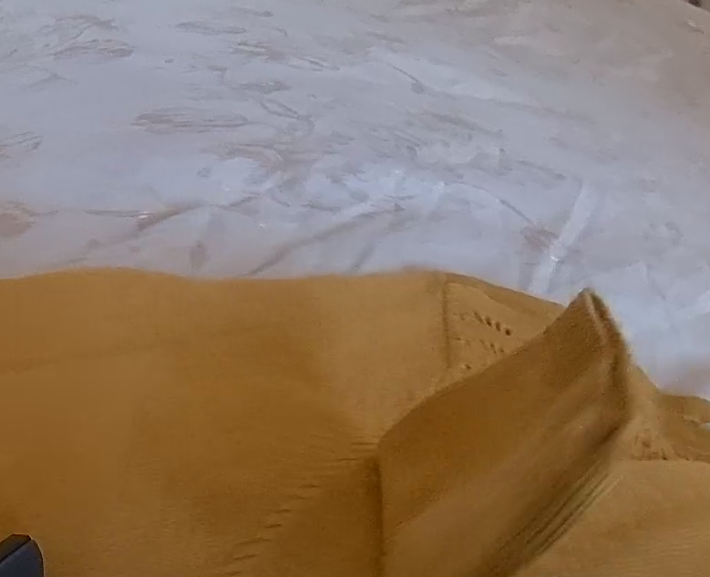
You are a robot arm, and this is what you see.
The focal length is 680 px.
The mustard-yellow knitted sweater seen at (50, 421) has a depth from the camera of 170 millimetres.
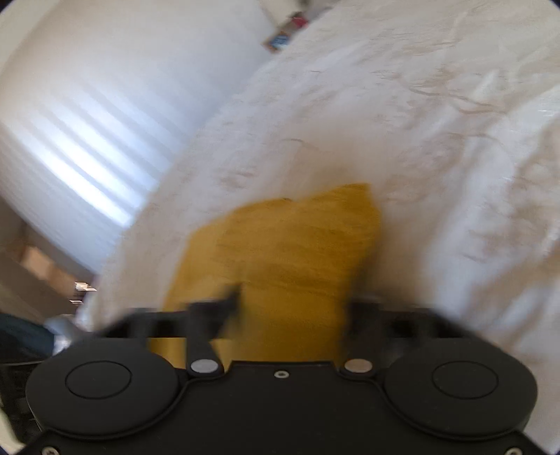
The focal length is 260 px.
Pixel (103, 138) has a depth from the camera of 1115 millimetres.
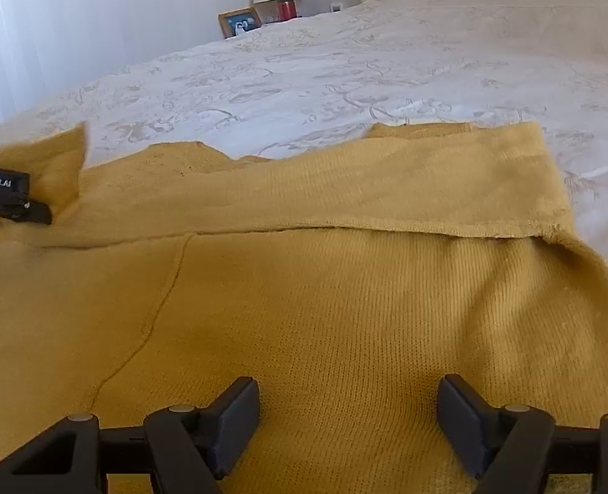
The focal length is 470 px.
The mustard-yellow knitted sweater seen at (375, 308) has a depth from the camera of 170 millimetres.
